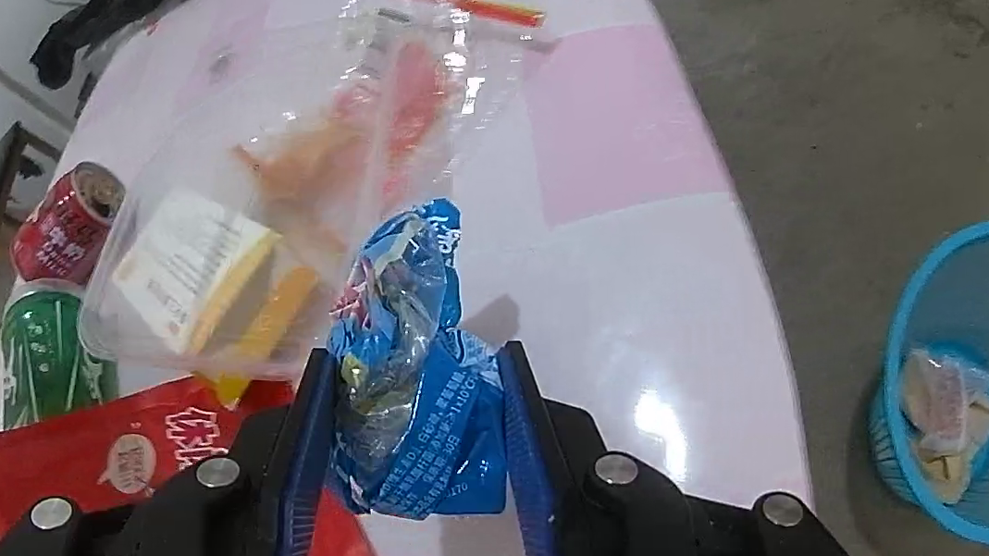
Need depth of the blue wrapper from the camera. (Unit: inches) About 4.4 in
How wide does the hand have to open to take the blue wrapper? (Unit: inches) About 1.3 in
